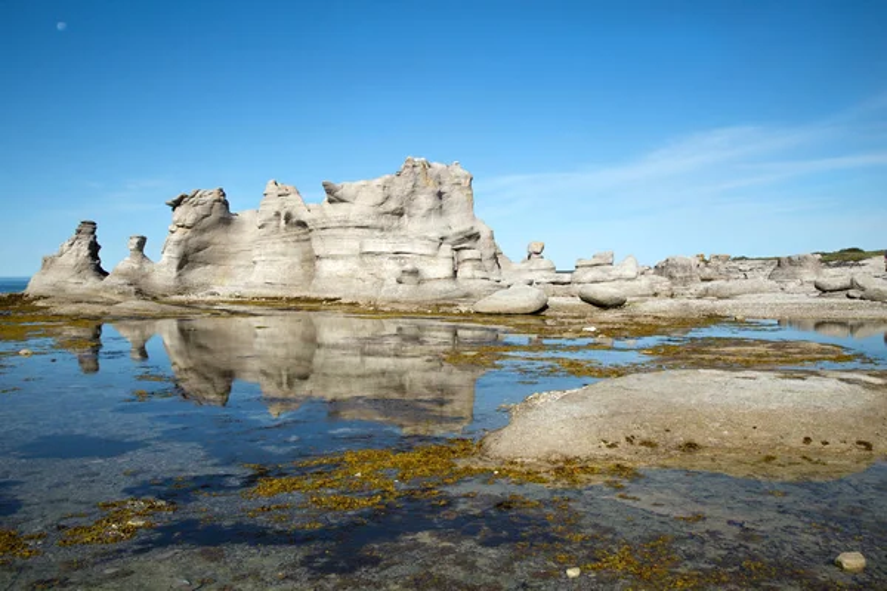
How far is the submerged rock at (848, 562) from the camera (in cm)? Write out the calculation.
Edges: (834, 561), (866, 561)
Actual size ~ 25.9 cm
Apparent size = 866 - 834 = 32 px
Focal length ~ 620 px
Distance = focal length * actual size / apparent size = 620 * 25.9 / 32 = 501.8 cm
